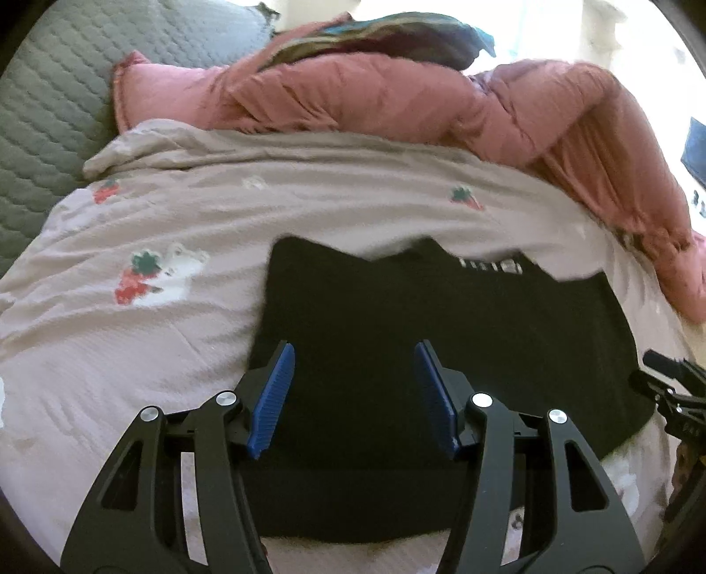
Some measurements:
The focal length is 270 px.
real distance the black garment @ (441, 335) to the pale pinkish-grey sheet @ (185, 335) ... 19.2 cm.
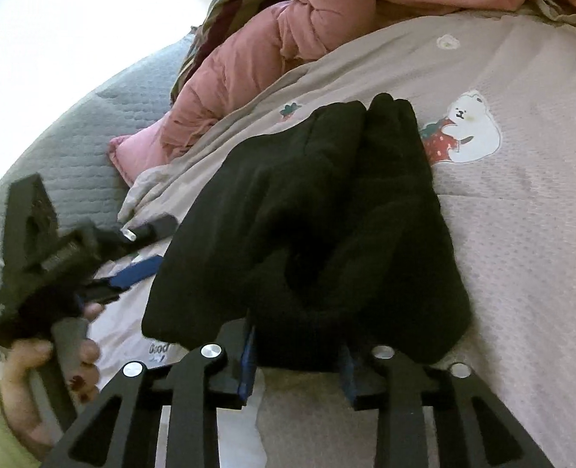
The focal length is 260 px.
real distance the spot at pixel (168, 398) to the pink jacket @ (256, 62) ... 57.2 cm.
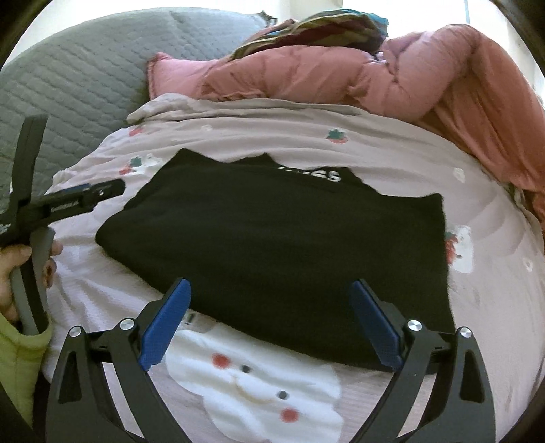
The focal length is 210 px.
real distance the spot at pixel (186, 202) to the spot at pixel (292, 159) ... 18.4 cm.
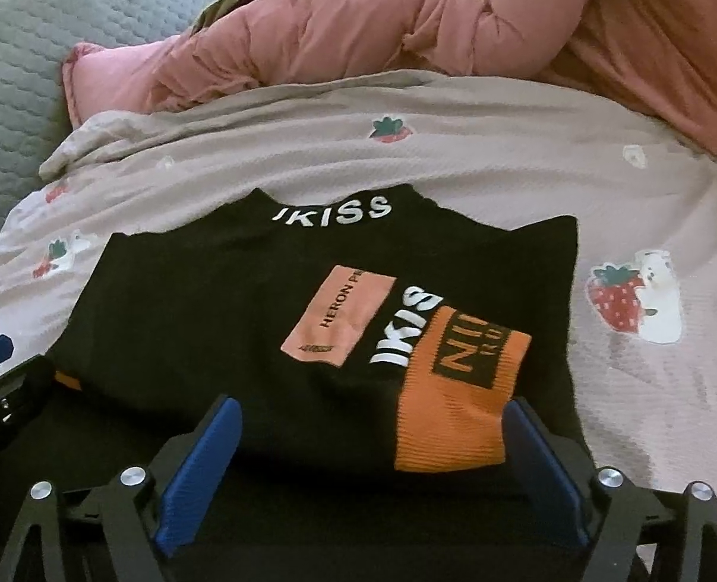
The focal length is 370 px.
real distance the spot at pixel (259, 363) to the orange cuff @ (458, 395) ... 10.1 cm.
